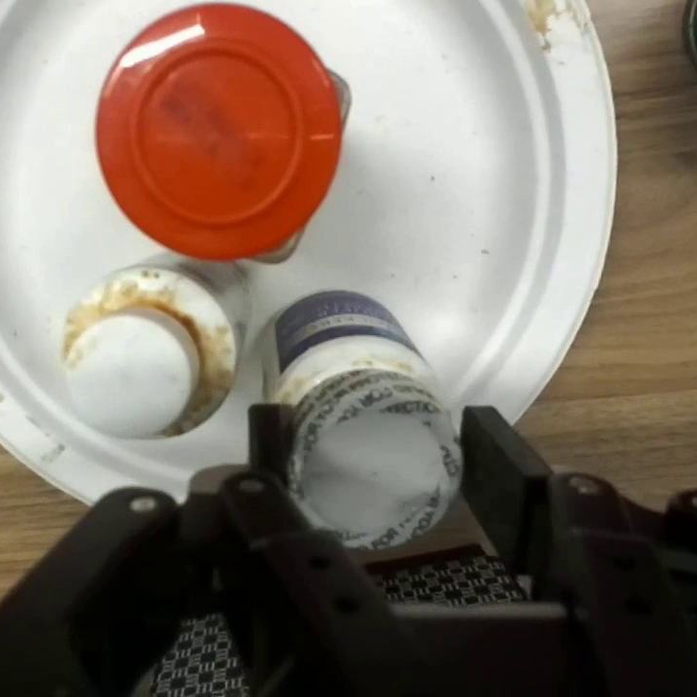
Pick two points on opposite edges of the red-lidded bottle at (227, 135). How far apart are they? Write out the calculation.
Physical span: about 4.2 cm
Edges: (107, 75), (330, 187)
Apparent span = sqrt((330 - 107)^2 + (187 - 75)^2) = 250 px
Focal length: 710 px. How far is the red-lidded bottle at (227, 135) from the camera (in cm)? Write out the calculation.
Depth = focal length * physical span / apparent span = 710 * 4.2 / 250 = 11.9 cm
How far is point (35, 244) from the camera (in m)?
0.235
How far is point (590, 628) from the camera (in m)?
0.084
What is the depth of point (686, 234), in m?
0.224
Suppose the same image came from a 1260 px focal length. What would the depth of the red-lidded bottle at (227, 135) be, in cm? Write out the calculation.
Depth = focal length * physical span / apparent span = 1260 * 4.2 / 250 = 21.2 cm
